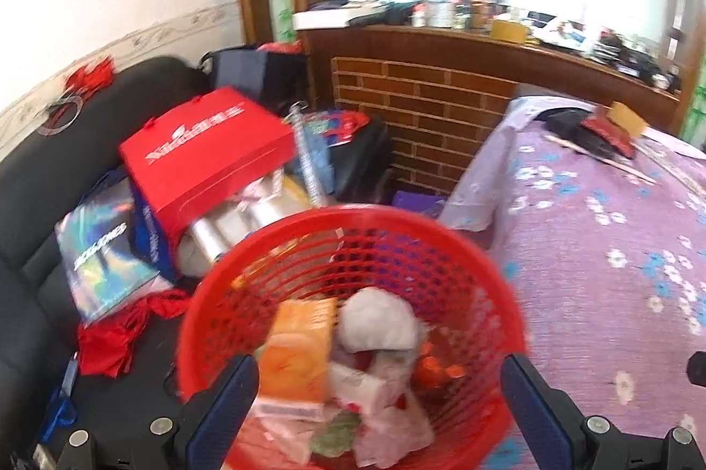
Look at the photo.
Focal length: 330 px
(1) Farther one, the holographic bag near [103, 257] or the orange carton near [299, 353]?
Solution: holographic bag
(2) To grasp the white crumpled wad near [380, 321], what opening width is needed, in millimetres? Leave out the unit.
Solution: 65
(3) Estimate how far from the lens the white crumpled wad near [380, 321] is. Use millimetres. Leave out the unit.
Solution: 249
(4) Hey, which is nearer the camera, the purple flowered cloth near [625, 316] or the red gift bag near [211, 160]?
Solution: purple flowered cloth
